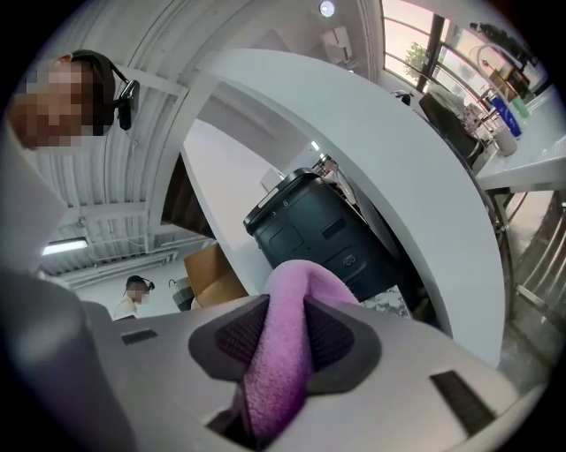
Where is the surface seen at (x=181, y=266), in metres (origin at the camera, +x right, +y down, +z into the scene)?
(-2.573, 0.891, 2.740)

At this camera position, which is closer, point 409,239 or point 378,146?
point 378,146

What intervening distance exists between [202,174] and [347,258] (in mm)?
1287

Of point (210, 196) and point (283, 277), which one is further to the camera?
point (210, 196)

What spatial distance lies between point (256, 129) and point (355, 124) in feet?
14.089

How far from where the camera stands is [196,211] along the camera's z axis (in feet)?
6.695

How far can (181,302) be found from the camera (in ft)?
4.206

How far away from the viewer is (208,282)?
77.3cm

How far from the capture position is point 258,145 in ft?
12.579

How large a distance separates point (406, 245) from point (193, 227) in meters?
2.770

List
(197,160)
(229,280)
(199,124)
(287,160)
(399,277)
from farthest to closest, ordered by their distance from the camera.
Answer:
(287,160), (199,124), (197,160), (229,280), (399,277)

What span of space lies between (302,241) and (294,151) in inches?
198.15

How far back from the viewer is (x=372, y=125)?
0.723 ft

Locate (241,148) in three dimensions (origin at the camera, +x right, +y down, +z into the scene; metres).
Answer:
(-0.887, -1.623, 2.352)

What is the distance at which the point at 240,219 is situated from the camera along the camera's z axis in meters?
1.059

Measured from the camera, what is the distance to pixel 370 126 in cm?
22.4

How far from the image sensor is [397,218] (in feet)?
0.830

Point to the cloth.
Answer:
(286, 372)
